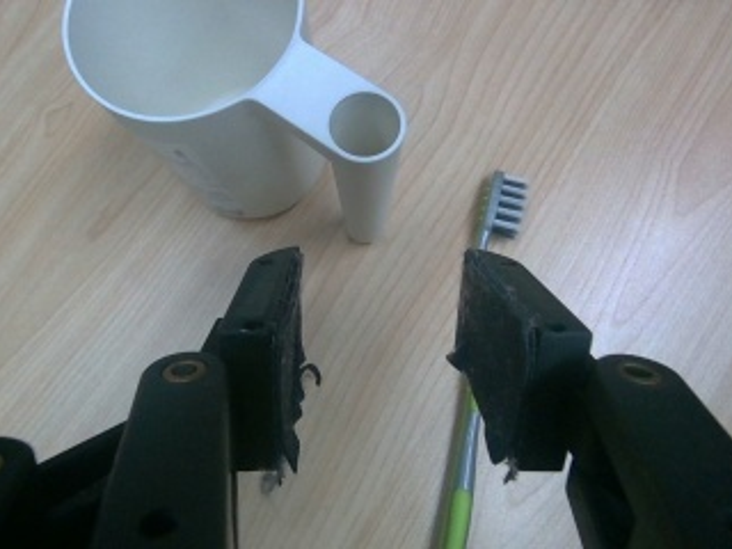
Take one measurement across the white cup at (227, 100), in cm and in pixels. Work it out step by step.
Actual size: about 10.1 cm
Edges: (72, 70), (404, 135)
Size in the image = sqrt((404 - 72)^2 + (135 - 70)^2) = 338 px
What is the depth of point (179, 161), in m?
0.17
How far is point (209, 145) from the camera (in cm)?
15.6
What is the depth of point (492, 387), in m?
0.09
